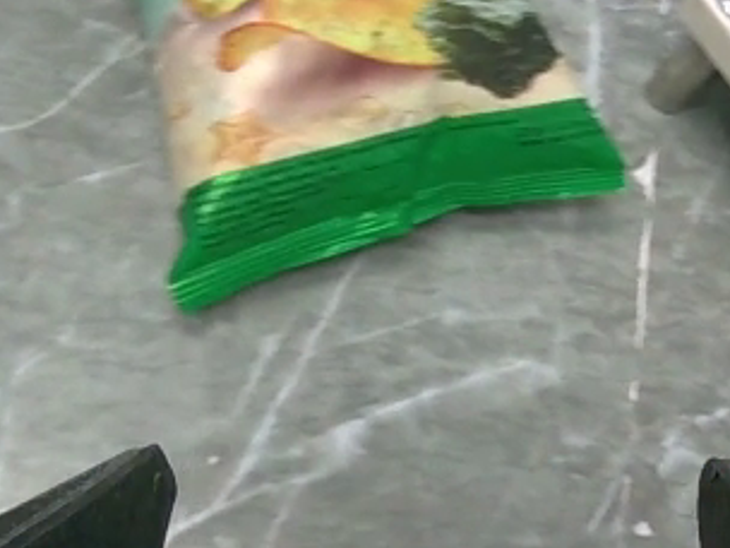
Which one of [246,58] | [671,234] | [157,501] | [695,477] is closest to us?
[157,501]

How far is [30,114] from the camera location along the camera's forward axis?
366 millimetres

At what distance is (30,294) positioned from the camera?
0.338 m

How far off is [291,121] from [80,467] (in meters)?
0.134

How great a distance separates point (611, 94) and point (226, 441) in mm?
240

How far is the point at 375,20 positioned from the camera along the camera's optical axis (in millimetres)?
328

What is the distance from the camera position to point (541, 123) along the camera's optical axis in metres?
0.352

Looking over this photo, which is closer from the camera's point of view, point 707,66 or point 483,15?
point 483,15

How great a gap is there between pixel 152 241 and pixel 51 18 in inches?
3.96

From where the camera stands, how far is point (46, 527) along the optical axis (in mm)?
111

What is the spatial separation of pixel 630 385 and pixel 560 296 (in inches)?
1.83

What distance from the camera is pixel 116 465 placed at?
0.137 m

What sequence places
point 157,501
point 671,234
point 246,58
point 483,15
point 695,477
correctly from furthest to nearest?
1. point 671,234
2. point 695,477
3. point 483,15
4. point 246,58
5. point 157,501

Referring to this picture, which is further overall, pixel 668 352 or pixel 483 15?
pixel 668 352

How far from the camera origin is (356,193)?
339 mm

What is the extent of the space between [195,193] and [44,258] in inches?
2.54

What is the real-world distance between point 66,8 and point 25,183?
0.078 meters

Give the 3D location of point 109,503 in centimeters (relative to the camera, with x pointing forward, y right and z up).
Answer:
(12.8, -3.4, -3.1)

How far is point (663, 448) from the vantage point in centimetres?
36.7

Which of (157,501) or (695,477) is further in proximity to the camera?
(695,477)

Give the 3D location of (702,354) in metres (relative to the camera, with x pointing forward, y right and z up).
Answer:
(0.390, 0.145, -0.034)

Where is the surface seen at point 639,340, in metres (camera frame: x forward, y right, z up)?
(0.385, 0.116, -0.028)

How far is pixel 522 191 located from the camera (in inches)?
14.63
